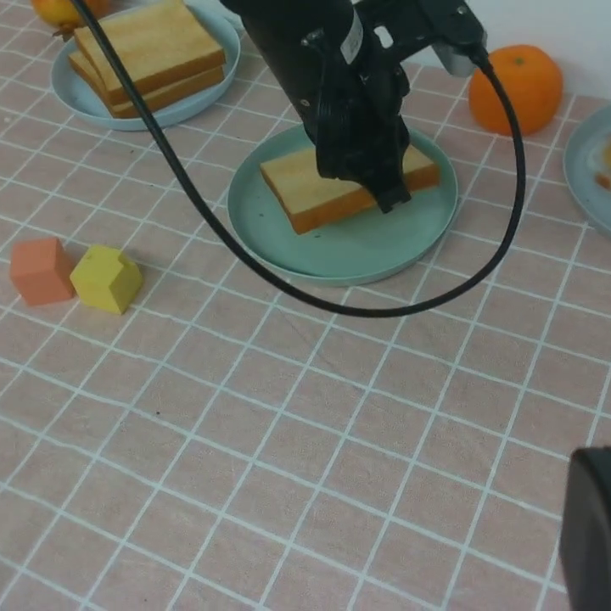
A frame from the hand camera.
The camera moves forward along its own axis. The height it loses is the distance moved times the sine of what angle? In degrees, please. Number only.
51
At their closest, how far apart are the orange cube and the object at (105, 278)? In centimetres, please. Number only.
1.1
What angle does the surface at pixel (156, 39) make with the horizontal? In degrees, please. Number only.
2
